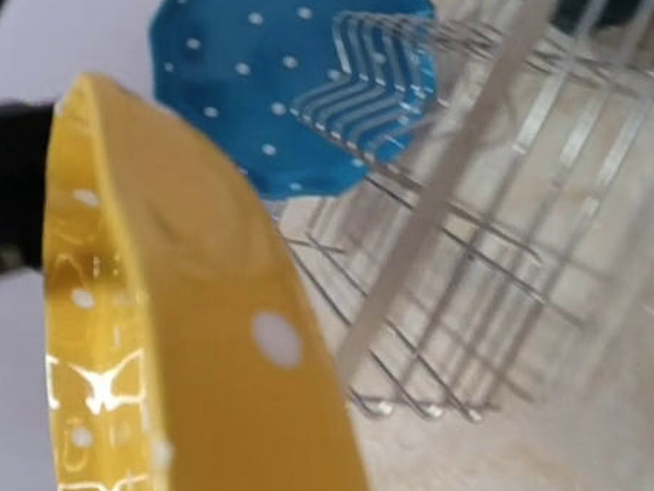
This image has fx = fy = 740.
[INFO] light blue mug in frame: N
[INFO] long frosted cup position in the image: no long frosted cup in this image
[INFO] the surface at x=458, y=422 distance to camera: 37 cm
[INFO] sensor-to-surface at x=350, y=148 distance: 49 cm
